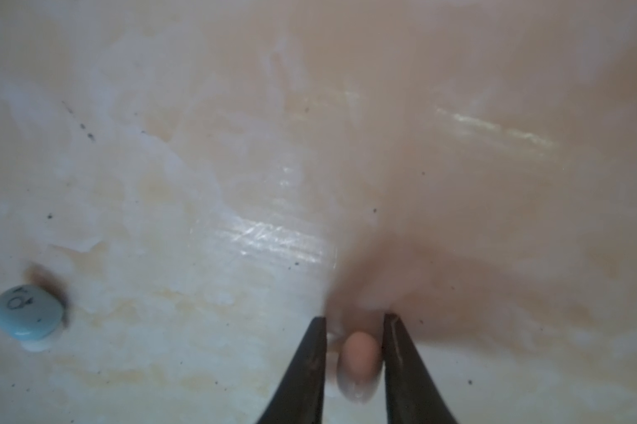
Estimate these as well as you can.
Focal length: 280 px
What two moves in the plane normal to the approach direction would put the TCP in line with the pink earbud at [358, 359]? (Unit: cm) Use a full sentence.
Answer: To face the pink earbud at [358, 359] head-on, the hand should translate 0.2 cm to the right and 0.2 cm down.
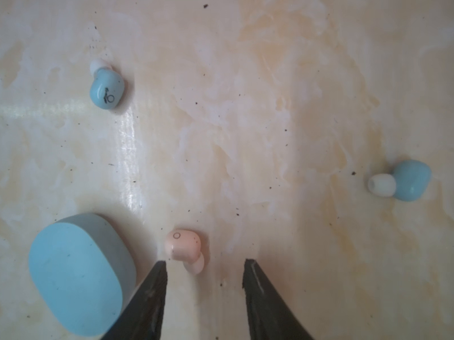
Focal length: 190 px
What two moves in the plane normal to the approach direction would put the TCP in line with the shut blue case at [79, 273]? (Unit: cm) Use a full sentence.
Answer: To face the shut blue case head-on, the hand should translate 6.3 cm to the left and 0.1 cm down.
